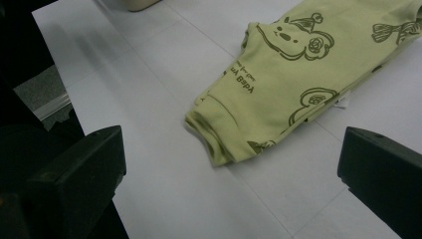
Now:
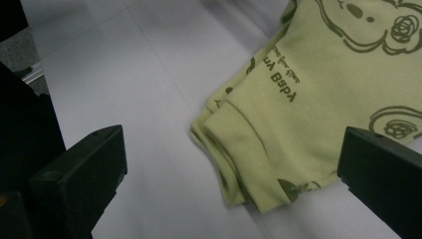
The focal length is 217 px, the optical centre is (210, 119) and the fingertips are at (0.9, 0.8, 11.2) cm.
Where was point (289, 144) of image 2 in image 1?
[252, 119]
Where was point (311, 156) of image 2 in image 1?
[267, 125]
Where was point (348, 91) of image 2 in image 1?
[286, 82]
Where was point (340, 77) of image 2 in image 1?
[280, 75]
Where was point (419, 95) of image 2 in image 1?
[327, 80]
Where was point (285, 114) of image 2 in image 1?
[247, 100]
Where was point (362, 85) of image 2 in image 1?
[294, 78]
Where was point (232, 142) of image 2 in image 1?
[213, 119]
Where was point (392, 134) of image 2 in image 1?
[312, 103]
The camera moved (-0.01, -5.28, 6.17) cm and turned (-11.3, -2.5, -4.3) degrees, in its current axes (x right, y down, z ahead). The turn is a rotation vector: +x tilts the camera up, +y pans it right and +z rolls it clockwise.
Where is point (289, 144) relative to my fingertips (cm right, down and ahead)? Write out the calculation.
Same point in image 1: (252, 119)
Lens distortion: small
Without the rotation = (252, 119) rotated by (11.3, 2.5, 4.3) degrees = (264, 79)
Shift in y = 79 − 144 = -65 px
Pixels from centre = 79 − 119 = -40 px
Depth = (focal length × move down − pixels from centre × move ahead) ÷ shift = (217 × (-5.28) − (-40) × 6.17) ÷ (-65) = (-1145.76 − (-246.8)) ÷ (-65) = -898.96 ÷ (-65) = 13.8 cm
Right of the camera = (x − centre x) × depth ÷ focal length = (289 − 210) × 13.8 ÷ 217 = 5.0 cm
Down from the camera = (y − centre y) × depth ÷ focal length = (144 − 119) × 13.8 ÷ 217 = 1.6 cm
Offset = (right, down, depth) − fingertips = (5.0, 1.6, 13.8) − (0.9, 0.8, 11.2) = (4.1, 0.8, 2.6) cm
Between the fingers? no
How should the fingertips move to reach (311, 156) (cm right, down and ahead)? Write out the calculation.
Same point in image 1: (267, 125)
Lens distortion: small
Without the rotation = (267, 125) rotated by (11.3, 2.5, 4.3) degrees = (279, 86)
Shift in y = 86 − 156 = -70 px
Pixels from centre = 86 − 119 = -33 px
Depth = (focal length × move down − pixels from centre × move ahead) ÷ shift = (217 × (-5.28) − (-33) × 6.17) ÷ (-70) = (-1145.76 − (-203.61)) ÷ (-70) = -942.15 ÷ (-70) = 13.5 cm
Right of the camera = (x − centre x) × depth ÷ focal length = (311 − 210) × 13.5 ÷ 217 = 6.3 cm
Down from the camera = (y − centre y) × depth ÷ focal length = (156 − 119) × 13.5 ÷ 217 = 2.3 cm
Offset = (right, down, depth) − fingertips = (6.3, 2.3, 13.5) − (0.9, 0.8, 11.2) = (5.4, 1.5, 2.3) cm
Between the fingers? no
